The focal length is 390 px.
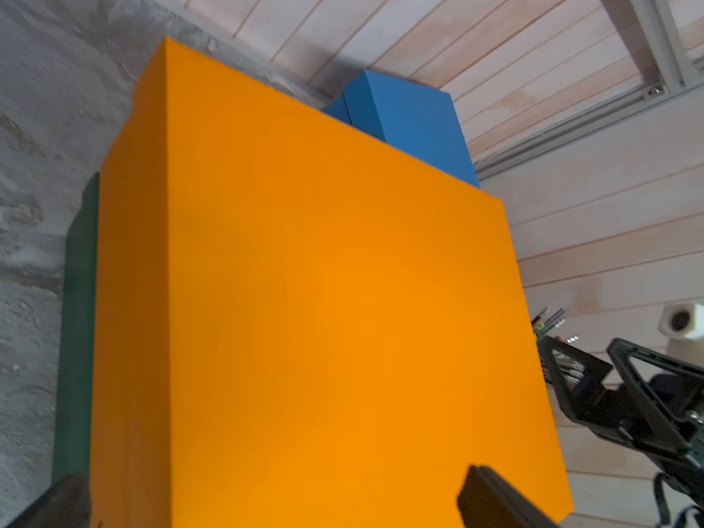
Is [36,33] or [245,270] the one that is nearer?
[245,270]

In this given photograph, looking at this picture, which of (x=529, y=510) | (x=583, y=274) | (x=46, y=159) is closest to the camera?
(x=529, y=510)

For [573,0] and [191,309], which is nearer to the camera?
[191,309]

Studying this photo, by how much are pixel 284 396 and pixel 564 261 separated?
811 mm

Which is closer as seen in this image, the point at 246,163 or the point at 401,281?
the point at 246,163

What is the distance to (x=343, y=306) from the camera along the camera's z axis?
0.201 meters

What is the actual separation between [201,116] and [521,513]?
16.3 centimetres

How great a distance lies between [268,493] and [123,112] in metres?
0.381

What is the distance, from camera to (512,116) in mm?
834

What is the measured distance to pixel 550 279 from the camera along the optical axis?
86.3 cm

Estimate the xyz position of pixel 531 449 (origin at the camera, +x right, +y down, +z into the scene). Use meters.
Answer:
(0.126, 0.127, 0.315)

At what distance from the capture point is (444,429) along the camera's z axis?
0.241 metres

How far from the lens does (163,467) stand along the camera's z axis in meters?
0.125

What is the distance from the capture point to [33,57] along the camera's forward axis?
1.031 ft

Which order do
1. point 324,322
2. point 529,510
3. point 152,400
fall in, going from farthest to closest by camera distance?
point 324,322 > point 152,400 > point 529,510

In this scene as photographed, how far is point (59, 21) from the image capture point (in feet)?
1.115

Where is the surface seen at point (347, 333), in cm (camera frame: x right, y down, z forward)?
(-0.4, 3.3, 19.9)

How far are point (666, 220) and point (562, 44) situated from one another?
329mm

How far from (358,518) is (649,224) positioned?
79.4 centimetres

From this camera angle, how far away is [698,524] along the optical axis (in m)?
0.426

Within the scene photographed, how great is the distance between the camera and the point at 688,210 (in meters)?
0.748

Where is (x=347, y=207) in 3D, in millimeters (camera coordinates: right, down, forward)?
(-5, -29, 221)

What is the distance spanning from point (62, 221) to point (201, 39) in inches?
11.57
